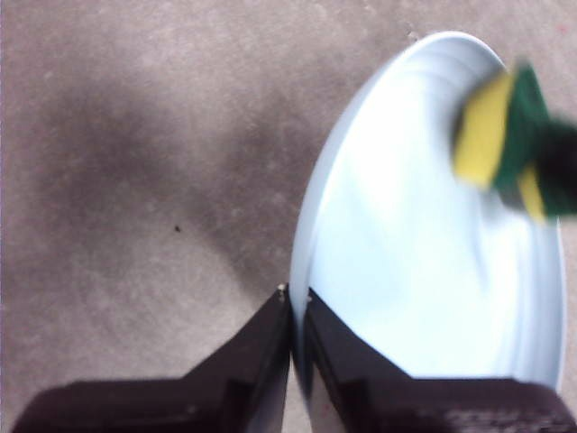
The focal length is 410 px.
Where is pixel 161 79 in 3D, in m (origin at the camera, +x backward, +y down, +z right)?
(-0.243, -0.081, -0.079)

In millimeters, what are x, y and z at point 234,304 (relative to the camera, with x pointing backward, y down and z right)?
(-232, 50, -34)

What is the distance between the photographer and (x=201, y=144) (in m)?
0.240

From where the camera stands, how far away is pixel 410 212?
0.175 meters

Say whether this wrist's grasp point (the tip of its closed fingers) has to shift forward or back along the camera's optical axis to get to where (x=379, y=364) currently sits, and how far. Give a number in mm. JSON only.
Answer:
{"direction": "back", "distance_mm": 49}

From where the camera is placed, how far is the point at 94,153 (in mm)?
225

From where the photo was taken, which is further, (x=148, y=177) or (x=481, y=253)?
(x=148, y=177)

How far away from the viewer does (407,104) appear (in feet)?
0.557

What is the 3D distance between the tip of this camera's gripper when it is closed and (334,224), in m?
0.031

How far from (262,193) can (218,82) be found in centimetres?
7.5

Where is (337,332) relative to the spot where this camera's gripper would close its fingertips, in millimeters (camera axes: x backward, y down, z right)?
(35, 1, 10)

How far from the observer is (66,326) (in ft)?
0.677

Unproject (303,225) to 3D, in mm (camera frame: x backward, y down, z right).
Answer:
(-122, 2, 2)

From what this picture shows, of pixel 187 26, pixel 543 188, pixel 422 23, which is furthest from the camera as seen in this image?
pixel 422 23

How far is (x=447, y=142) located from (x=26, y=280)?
0.714 feet

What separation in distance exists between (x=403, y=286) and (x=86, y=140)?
183mm

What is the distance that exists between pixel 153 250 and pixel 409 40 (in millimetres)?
239

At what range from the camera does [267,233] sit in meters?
0.245

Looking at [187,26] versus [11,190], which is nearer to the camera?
[11,190]

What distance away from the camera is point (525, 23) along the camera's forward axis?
349 millimetres

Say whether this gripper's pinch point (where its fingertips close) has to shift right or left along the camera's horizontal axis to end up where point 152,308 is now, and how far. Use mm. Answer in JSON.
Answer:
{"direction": "left", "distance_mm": 76}

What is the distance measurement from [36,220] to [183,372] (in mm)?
109

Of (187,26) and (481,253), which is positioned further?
(187,26)

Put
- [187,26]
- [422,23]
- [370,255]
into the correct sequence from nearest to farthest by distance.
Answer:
[370,255], [187,26], [422,23]

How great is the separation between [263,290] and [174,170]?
0.281 feet

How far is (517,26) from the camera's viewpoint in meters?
0.346

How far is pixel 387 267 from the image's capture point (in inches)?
6.55
